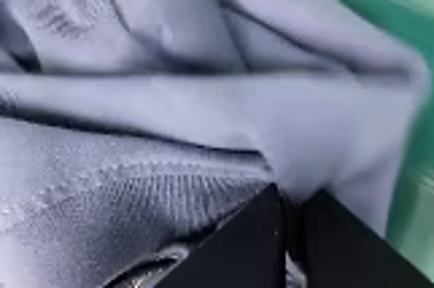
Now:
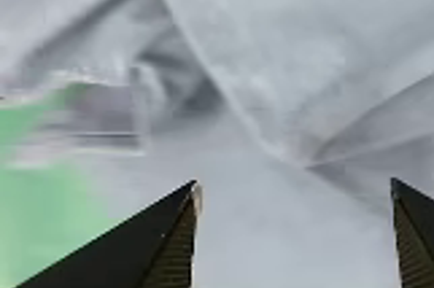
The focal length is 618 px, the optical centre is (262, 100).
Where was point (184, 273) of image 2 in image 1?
on the gripper
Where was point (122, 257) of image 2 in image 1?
on the gripper
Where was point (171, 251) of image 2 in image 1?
on the gripper
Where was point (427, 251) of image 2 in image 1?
on the gripper
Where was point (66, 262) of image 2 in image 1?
on the gripper
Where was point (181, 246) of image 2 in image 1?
on the gripper
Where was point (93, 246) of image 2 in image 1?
on the gripper
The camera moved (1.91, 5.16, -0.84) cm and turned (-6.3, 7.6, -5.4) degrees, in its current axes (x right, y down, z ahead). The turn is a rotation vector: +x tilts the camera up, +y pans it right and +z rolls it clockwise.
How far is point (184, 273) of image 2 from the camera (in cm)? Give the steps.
In image 1: it moves with the camera, so can't triangulate
Depth ≈ 15.2 cm
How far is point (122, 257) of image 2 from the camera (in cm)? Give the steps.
In image 1: it moves with the camera, so can't triangulate
Depth ≈ 11.9 cm
